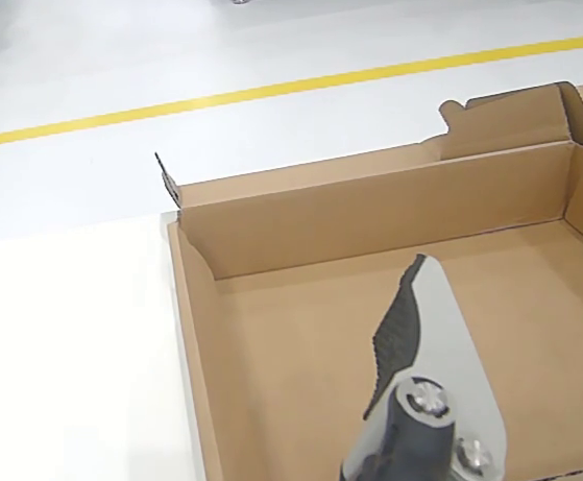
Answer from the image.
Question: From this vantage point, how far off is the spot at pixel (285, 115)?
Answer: Its depth is about 198.7 centimeters.

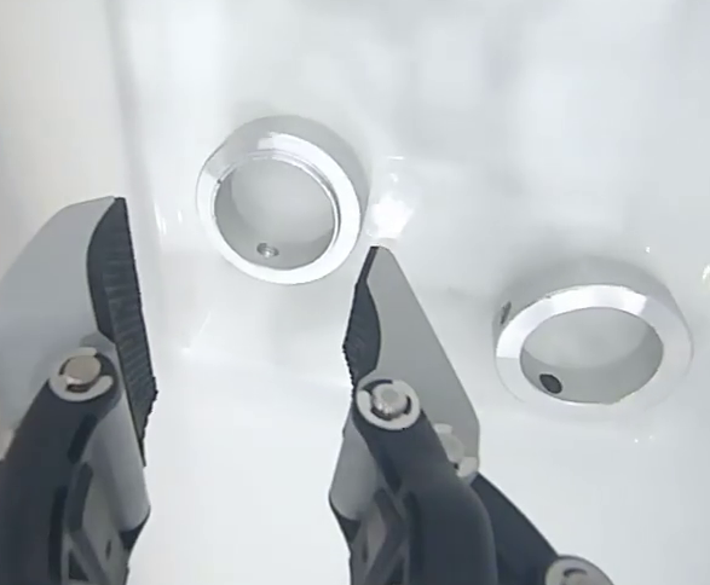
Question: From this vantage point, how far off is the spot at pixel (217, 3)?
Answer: Its depth is about 14.7 centimeters.

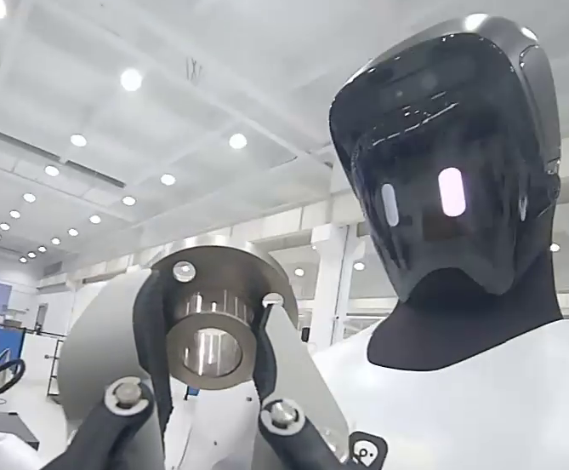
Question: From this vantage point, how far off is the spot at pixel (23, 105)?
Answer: Its depth is about 513.5 centimeters.

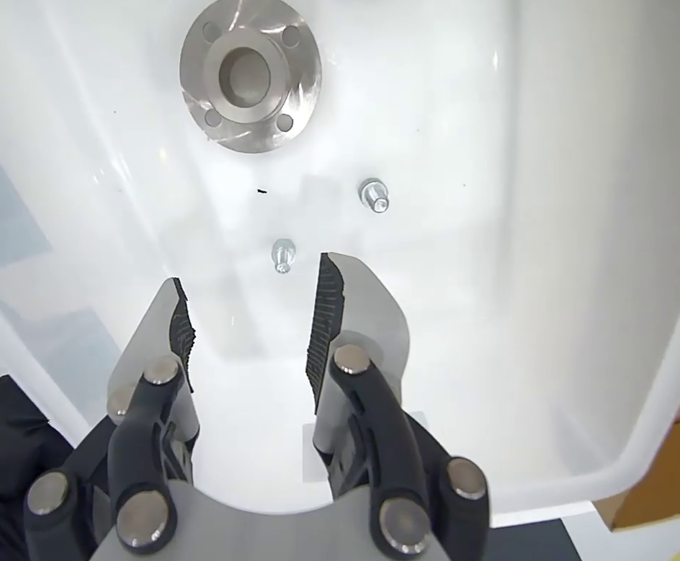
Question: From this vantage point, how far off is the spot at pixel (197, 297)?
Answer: Its depth is about 19.0 centimeters.

